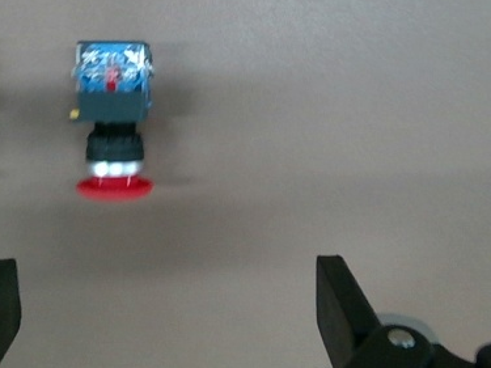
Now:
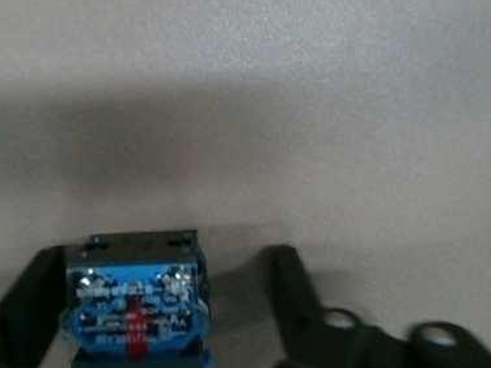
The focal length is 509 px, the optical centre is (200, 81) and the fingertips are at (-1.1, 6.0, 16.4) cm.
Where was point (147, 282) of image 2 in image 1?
[119, 53]
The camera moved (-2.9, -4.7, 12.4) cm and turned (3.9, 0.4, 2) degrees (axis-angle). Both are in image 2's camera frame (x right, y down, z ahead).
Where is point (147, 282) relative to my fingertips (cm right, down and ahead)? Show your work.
Match in image 1: (119, 53)
Lens distortion: small
Corrected for the turn = (119, 53) rotated by (-3.9, -0.4, -2) degrees = (115, 91)
Disparity in y = 91 - 282 = -191 px
Pixels from centre = 91 - 81 = 10 px
Depth = (focal length · move down - pixels from centre · move ahead) / disparity = (509 · (-4.7) - 10 · 12.4) / (-191) = (-2392.3 - 124) / (-191) = -2516.3 / (-191) = 13.2 cm
Right of the camera = (x - centre x) · depth / focal length = (147 - 200) · 13.2 / 509 = -1.4 cm
Down from the camera = (y - centre y) · depth / focal length = (282 - 81) · 13.2 / 509 = 5.2 cm
Offset = (right, down, depth) - fingertips = (-1.4, 5.2, 13.2) - (-1.1, 6.0, 16.4) = (-0.3, -0.8, -3.2) cm
Between the fingers? maybe
